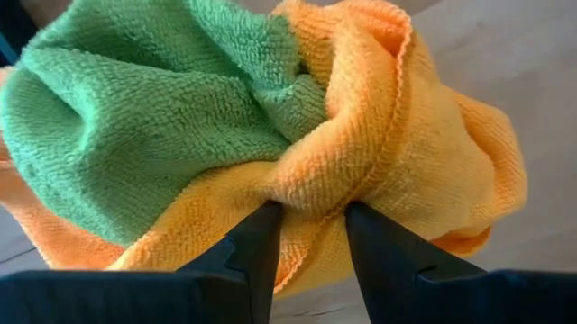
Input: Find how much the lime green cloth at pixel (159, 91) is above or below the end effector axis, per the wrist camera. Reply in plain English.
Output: In the gripper frame, the vertical correction needed to align with the lime green cloth at pixel (159, 91) is 47 mm up.
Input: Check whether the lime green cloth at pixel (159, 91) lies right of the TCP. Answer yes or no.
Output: no
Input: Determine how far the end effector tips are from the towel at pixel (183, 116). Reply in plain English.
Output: From the end effector fingertips to the towel at pixel (183, 116) it is 58 mm.
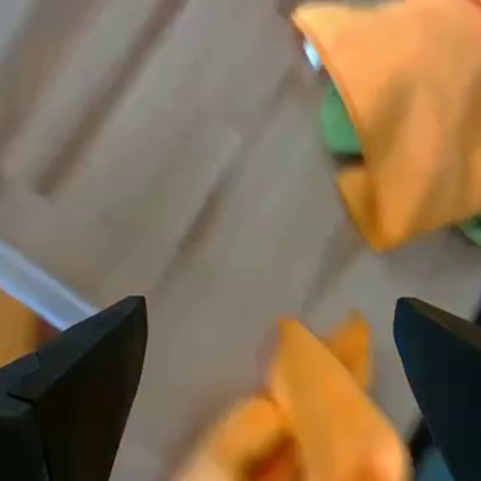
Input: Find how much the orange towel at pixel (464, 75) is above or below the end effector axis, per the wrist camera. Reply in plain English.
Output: In the gripper frame, the vertical correction needed to align with the orange towel at pixel (464, 75) is 63 mm up.
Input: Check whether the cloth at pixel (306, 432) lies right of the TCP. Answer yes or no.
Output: yes
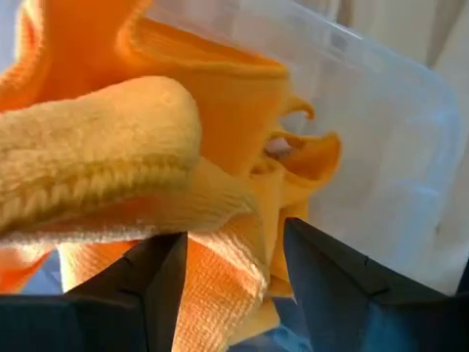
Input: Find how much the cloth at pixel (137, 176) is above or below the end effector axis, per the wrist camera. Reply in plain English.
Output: In the gripper frame, the vertical correction needed to align with the cloth at pixel (137, 176) is 30 mm up.
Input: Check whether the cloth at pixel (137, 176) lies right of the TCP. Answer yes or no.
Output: no
